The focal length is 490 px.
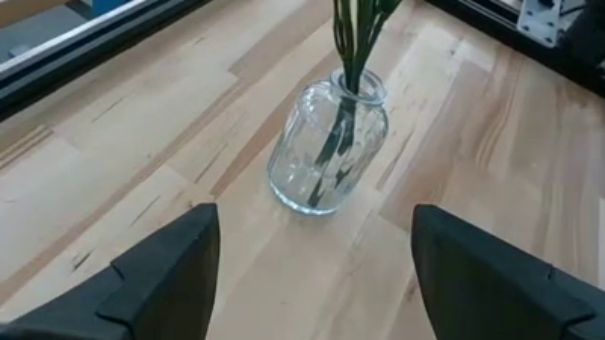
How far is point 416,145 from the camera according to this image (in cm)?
43.0

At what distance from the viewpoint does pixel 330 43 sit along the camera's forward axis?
0.491m

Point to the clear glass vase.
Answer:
[327,151]

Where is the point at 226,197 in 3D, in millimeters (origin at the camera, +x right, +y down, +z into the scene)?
(-51, 18, 327)

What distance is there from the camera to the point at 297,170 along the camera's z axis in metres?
0.328

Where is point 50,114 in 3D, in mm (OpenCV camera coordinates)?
(-172, -38, 322)

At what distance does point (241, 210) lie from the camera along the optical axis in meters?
0.325

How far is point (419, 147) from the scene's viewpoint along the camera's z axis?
0.430m

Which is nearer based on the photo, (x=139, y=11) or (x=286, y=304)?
(x=286, y=304)

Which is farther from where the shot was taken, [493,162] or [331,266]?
[493,162]

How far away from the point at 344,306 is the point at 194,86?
0.204m

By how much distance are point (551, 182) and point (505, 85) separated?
0.138m

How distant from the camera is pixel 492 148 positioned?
46.2cm

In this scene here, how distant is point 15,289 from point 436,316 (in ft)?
0.758

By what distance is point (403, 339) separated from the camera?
0.303 metres

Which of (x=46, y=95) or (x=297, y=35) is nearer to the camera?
(x=46, y=95)

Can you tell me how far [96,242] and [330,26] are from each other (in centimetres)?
34.0

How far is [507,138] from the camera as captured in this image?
48.1cm
